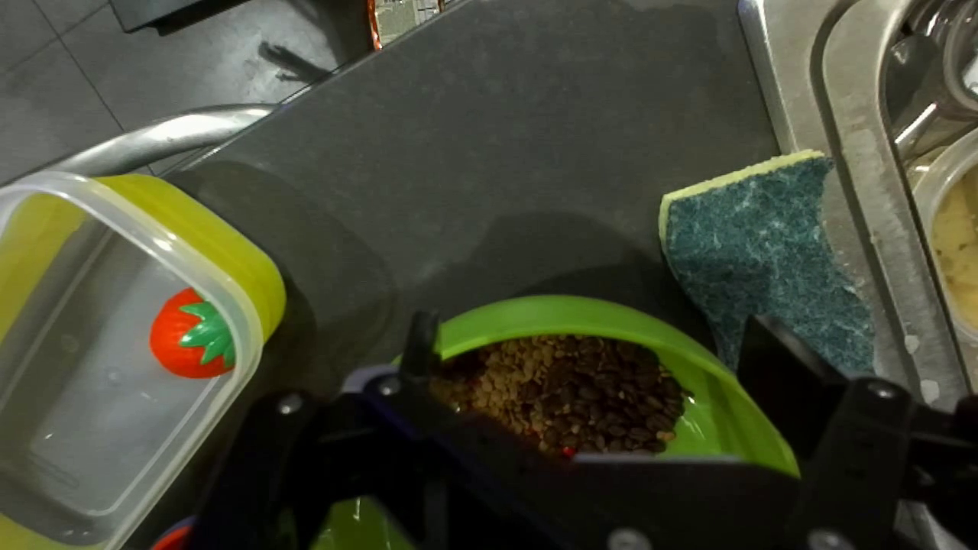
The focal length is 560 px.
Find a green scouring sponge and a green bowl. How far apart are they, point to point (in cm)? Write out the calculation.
Green scouring sponge: pixel (742, 234), depth ≈ 24.1 cm
Green bowl: pixel (724, 428), depth ≈ 24.1 cm
Difference across the image ≈ 8.4 cm
Depth difference = 24.1 - 24.1 = 0.0 cm
Straight-line distance = √(difference across the image² + depth difference²) = √(8.4² + 0.0²) = 8.4 cm
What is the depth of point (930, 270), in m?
0.26
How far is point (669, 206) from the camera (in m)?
0.24
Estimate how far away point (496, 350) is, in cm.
26.4
